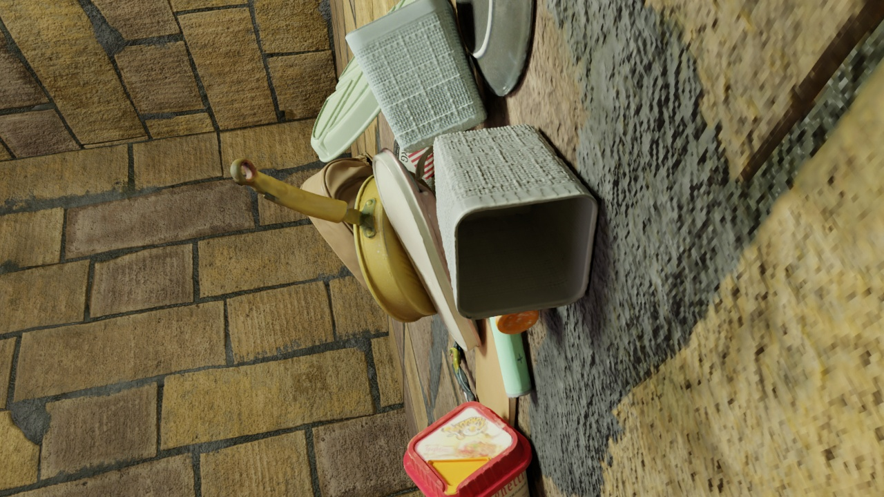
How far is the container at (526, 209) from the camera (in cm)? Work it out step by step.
Endpoints: (515, 125), (515, 313)
Real span ≈ 13.1 cm
Apparent span = 313 - 125 = 188 px
Focal length ≈ 630 px
Distance = focal length * real span / apparent span = 630 * 13.1 / 188 = 43.9 cm
